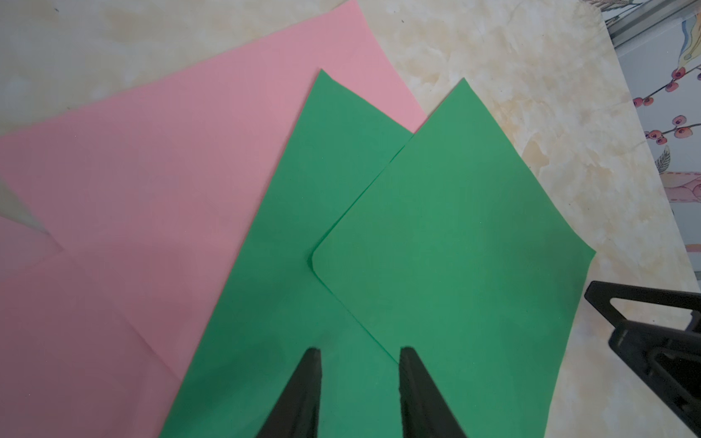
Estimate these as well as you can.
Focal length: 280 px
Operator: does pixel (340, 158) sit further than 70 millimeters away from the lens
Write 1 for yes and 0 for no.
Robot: 1
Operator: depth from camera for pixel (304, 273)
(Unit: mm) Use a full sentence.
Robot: Pixel (304, 273) lies at roughly 136 millimeters from the camera.
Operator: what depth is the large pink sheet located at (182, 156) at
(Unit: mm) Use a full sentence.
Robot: The estimated depth of the large pink sheet located at (182, 156) from the camera is 124 millimeters.
